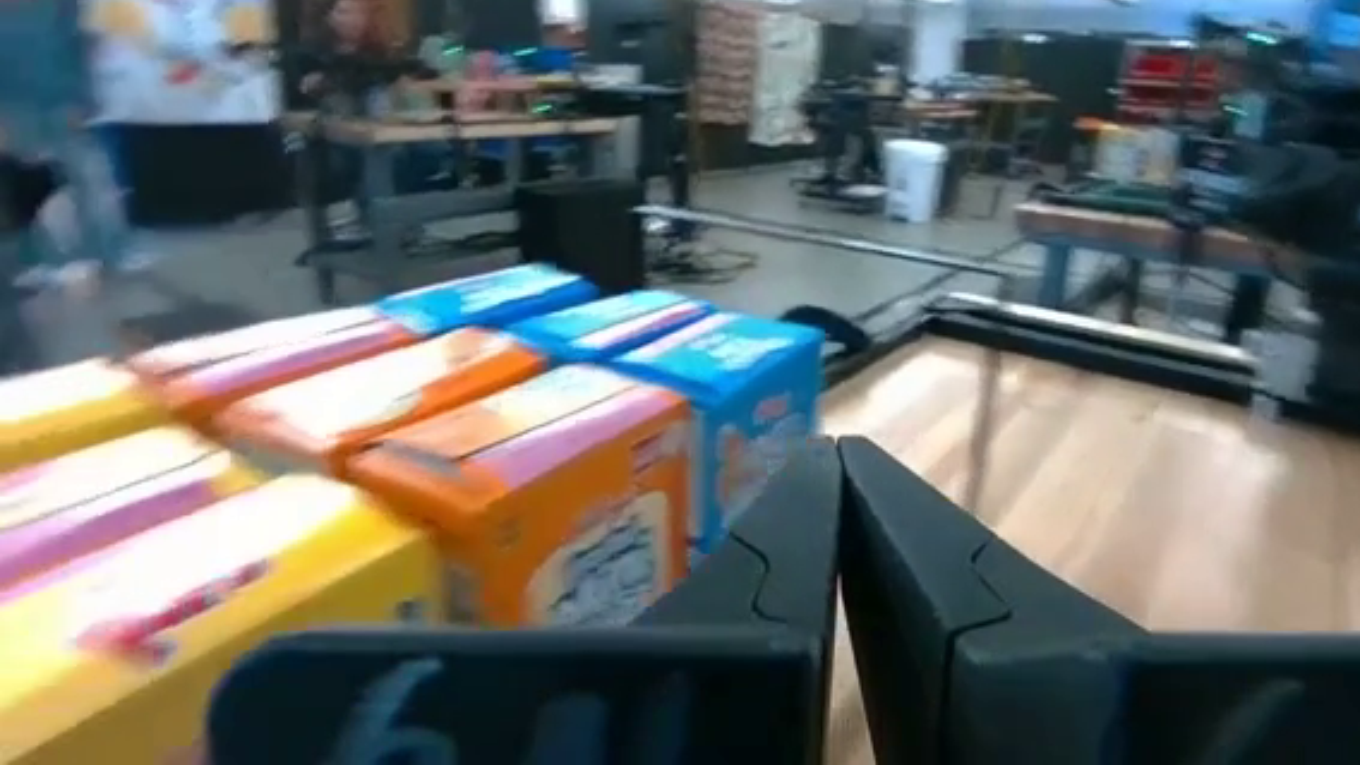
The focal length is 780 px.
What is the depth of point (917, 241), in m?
5.140
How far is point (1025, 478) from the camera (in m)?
0.530
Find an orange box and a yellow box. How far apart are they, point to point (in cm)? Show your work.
Orange box: pixel (305, 420), depth ≈ 18.0 cm
Yellow box: pixel (73, 406), depth ≈ 17.6 cm
Offset in the image plane ≈ 5.2 cm
Depth offset = 18.0 - 17.6 = 0.4 cm
Total distance = √(offset in the image plane² + depth offset²) = √(5.2² + 0.4²) = 5.2 cm
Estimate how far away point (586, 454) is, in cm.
18.0
